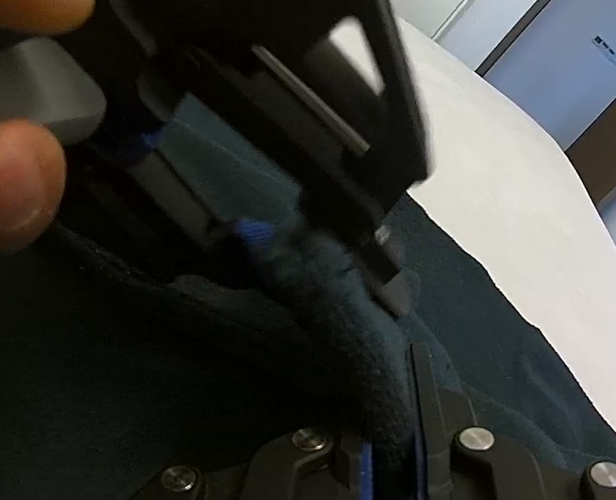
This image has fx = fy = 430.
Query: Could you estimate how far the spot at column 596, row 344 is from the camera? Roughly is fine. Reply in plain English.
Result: The distance from the camera to the spot at column 596, row 344 comes out to 36 centimeters.
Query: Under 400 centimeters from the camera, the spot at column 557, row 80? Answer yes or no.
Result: Yes.
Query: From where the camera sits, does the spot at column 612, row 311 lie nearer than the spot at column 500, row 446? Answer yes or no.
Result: No.
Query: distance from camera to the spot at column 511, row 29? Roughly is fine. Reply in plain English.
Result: Relative to the camera, the spot at column 511, row 29 sits at a depth of 216 centimeters.
